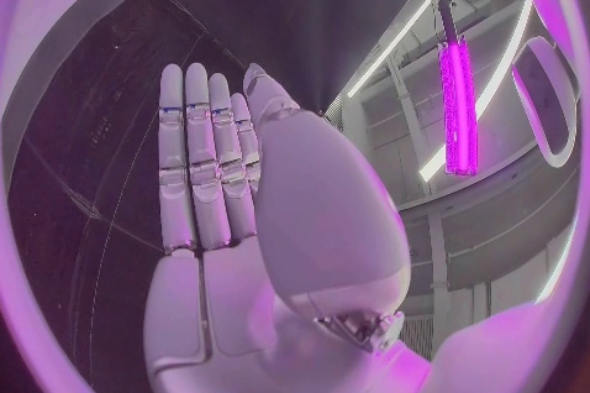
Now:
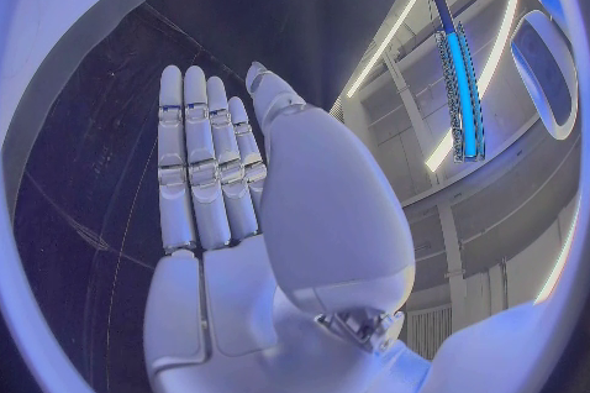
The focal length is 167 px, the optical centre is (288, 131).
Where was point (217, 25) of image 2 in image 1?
[223, 9]
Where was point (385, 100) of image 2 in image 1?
[385, 105]
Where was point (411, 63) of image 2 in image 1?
[414, 72]
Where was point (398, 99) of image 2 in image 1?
[398, 105]
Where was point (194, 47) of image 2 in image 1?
[198, 29]
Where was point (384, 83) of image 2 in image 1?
[386, 87]
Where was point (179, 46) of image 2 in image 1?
[184, 26]
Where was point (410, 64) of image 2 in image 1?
[413, 73]
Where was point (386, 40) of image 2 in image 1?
[392, 45]
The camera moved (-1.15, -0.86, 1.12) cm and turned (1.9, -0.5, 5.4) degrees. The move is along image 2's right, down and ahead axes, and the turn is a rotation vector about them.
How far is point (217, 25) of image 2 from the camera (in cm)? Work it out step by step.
Match in image 1: (223, 9)
Lens distortion: too large to triangulate
Depth by eye: about 79.6 cm
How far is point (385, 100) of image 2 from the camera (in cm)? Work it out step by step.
Match in image 1: (385, 105)
Lens distortion: too large to triangulate
Depth by eye: about 266.5 cm
